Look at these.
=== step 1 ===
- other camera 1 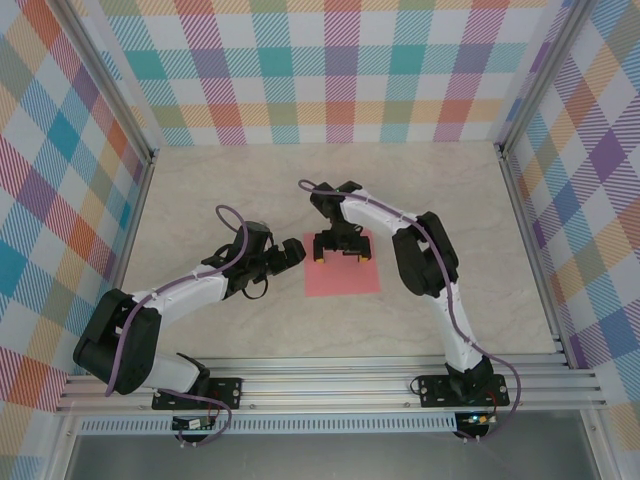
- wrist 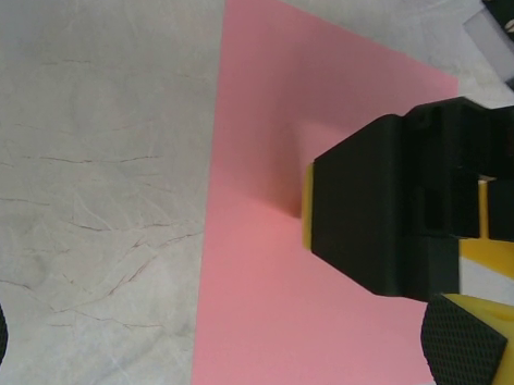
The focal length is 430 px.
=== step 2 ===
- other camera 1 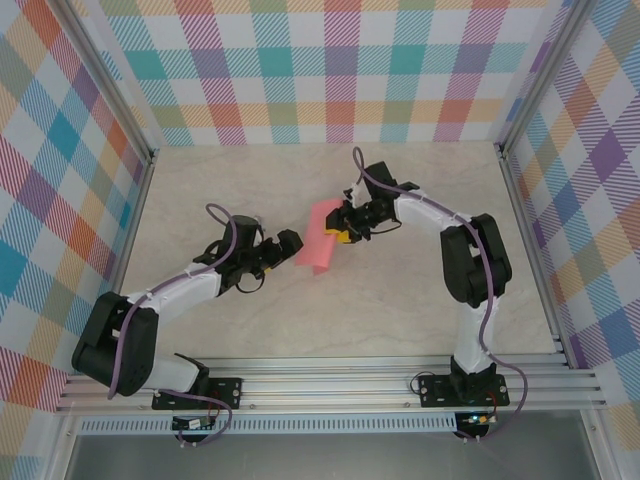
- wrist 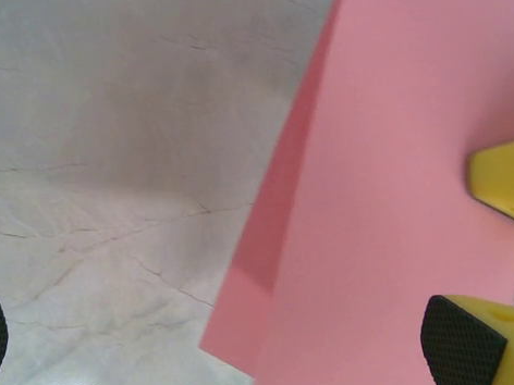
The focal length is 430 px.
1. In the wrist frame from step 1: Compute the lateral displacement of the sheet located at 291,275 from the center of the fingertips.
3.8 cm right, more or less.
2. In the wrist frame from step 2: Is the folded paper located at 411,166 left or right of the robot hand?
Should be right.
